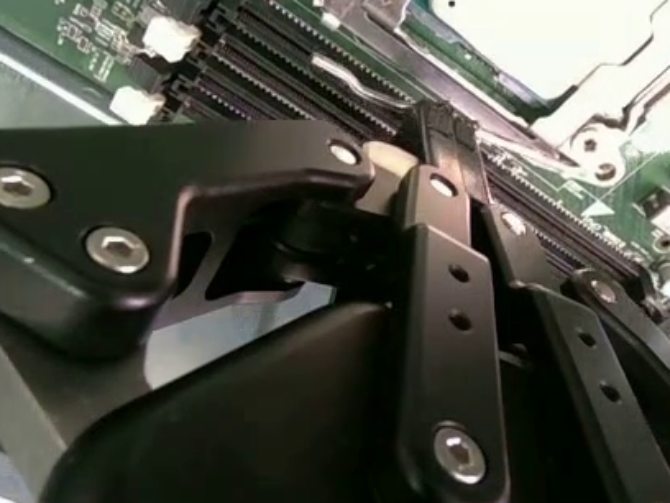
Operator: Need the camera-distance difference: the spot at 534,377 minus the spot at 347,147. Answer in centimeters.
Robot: approx. -2.5 centimetres
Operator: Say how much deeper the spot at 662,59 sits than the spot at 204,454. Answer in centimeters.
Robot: approx. 7.7 centimetres
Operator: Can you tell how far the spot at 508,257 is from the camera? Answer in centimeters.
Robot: approx. 11.8 centimetres
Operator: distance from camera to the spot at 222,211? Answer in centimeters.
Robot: approx. 9.8 centimetres
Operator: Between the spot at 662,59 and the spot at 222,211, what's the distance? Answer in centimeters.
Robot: approx. 10.6 centimetres
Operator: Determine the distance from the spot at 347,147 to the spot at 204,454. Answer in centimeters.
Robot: approx. 7.2 centimetres
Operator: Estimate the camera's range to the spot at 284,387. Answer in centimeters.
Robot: approx. 7.5 centimetres
